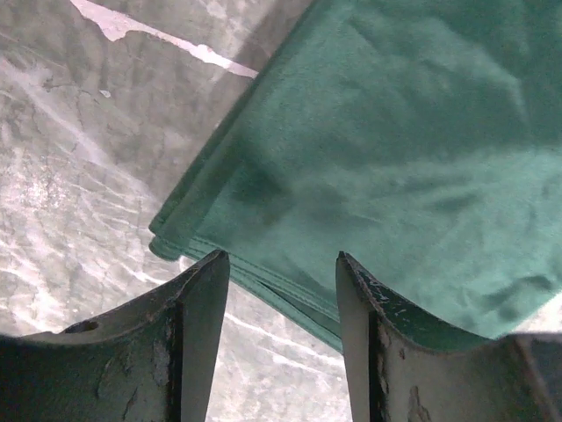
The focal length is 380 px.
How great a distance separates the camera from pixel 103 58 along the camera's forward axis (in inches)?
5.76

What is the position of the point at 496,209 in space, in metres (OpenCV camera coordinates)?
(0.123, -0.001, 0.211)

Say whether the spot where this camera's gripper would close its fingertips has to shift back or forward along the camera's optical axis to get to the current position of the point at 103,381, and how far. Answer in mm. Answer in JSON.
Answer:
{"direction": "back", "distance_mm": 94}

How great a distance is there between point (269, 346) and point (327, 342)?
35mm

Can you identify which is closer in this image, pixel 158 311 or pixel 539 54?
pixel 158 311

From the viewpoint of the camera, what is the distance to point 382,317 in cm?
8.1

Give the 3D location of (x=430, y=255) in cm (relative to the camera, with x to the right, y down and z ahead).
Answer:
(8.7, 2.6, 21.6)

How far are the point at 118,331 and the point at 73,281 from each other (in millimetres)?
128

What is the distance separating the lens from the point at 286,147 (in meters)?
0.173

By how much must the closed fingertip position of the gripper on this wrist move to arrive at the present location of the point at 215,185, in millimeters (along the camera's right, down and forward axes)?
(-30, -30, 24)

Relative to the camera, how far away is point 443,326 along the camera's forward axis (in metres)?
0.076

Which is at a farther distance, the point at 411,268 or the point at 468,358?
the point at 411,268

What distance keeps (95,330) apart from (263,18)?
0.421 ft

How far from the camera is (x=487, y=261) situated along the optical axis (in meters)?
0.227

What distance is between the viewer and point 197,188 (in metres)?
0.171

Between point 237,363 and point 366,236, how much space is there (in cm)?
10.7

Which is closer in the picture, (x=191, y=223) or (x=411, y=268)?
(x=191, y=223)

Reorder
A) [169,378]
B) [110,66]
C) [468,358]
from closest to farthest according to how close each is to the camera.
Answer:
[468,358] < [169,378] < [110,66]

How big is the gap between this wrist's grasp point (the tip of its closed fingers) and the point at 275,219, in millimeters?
40

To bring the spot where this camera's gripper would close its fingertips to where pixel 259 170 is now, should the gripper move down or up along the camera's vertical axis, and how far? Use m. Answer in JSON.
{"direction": "up", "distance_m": 0.037}

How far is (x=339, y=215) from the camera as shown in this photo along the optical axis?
0.193 metres

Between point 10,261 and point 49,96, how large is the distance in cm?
7.8

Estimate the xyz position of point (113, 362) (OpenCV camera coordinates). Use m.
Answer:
(-0.025, 0.023, 0.057)

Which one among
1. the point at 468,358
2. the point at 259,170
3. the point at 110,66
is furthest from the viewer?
the point at 259,170

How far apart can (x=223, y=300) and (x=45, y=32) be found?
0.381 feet

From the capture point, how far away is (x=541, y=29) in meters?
0.172

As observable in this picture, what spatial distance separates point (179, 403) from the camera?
88 mm
